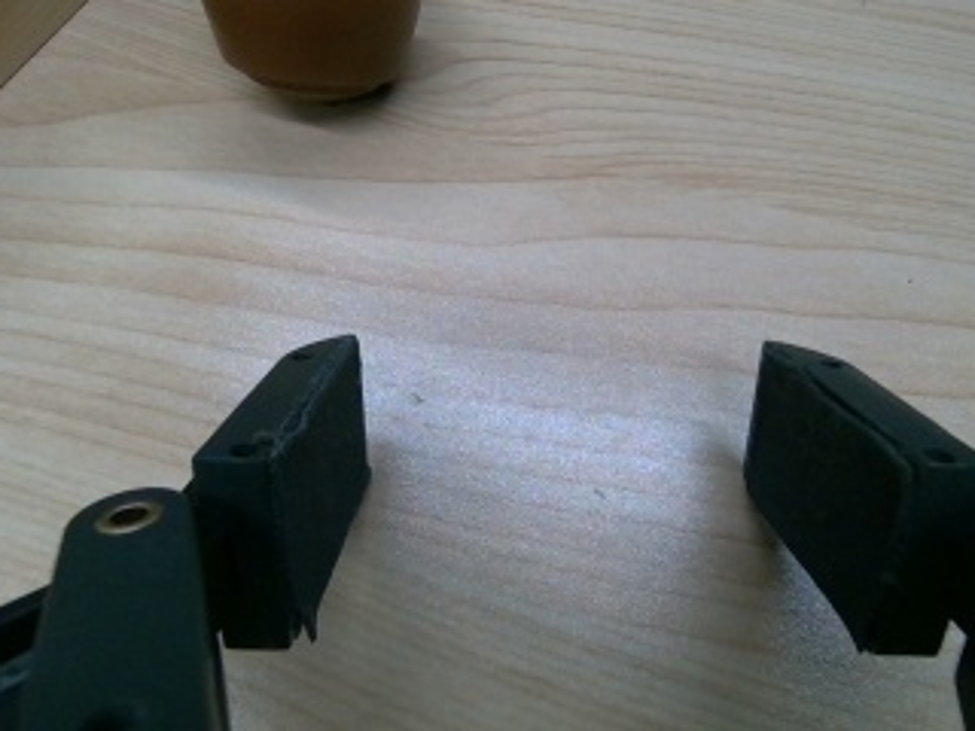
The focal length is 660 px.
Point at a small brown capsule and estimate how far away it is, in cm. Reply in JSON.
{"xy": [318, 50], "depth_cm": 12.4}
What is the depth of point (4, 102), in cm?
14.6
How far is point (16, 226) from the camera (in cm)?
12.9
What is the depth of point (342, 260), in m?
0.126
